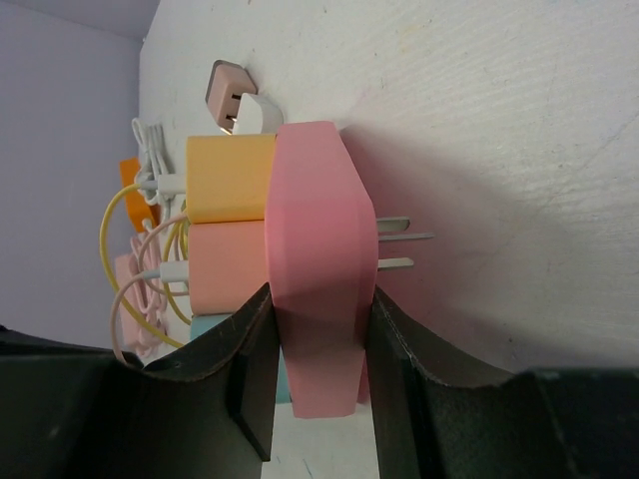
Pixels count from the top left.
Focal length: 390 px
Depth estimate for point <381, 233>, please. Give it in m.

0.189 m

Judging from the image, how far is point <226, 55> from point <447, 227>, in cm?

31.6 cm

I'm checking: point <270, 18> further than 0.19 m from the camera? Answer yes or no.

Yes

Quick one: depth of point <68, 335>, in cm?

75.1 cm

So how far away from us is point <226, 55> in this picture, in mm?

377 mm

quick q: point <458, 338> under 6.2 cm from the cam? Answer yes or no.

No

